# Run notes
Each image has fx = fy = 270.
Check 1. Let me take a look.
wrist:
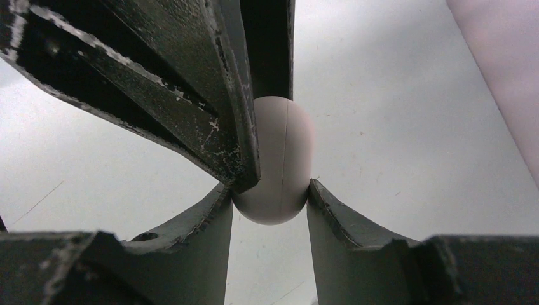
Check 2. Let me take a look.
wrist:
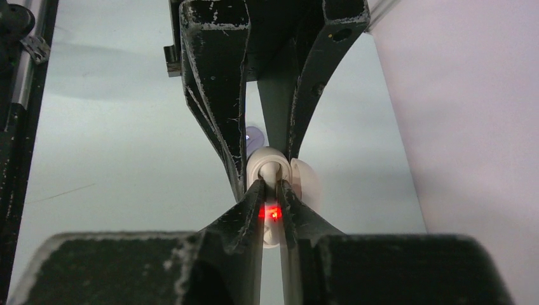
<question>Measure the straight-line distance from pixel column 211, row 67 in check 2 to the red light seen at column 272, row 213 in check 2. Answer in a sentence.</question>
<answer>A straight line from pixel column 211, row 67 in check 2 to the red light seen at column 272, row 213 in check 2 would be 82 millimeters long.</answer>
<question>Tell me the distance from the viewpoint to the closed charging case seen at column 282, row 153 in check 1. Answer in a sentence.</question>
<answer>The closed charging case seen at column 282, row 153 in check 1 appears at a camera distance of 121 millimeters.</answer>
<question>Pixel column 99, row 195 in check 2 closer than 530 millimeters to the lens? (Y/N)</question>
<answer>Y</answer>
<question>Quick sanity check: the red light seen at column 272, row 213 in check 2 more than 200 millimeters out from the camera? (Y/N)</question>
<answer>N</answer>
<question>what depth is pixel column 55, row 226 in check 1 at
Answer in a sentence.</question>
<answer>The z-distance from the camera to pixel column 55, row 226 in check 1 is 319 millimeters.</answer>
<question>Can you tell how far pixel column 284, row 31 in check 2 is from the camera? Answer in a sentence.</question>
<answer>Pixel column 284, row 31 in check 2 is at a depth of 124 millimeters.</answer>
